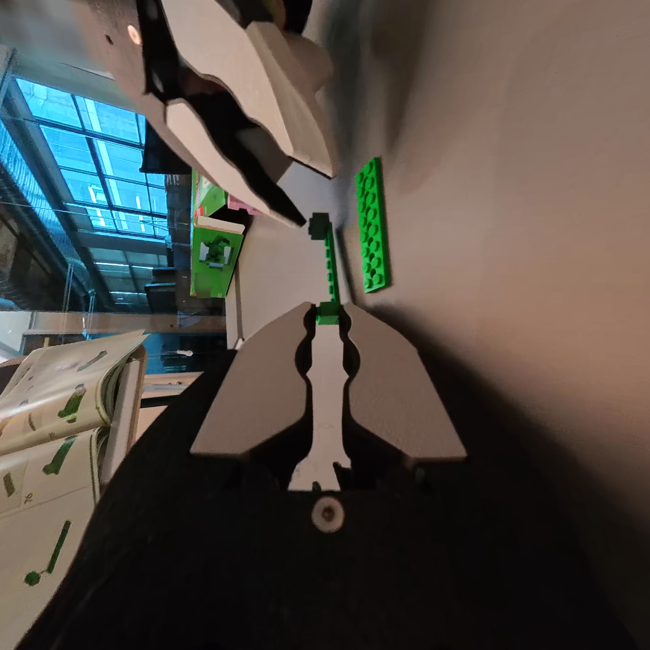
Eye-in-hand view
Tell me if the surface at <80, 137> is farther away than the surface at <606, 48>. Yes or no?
Yes
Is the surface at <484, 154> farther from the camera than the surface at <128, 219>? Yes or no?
No
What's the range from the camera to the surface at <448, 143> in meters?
0.099
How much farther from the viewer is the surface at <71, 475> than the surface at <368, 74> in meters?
0.160
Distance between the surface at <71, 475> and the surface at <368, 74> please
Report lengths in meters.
0.456
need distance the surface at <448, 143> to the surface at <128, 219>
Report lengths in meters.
6.006
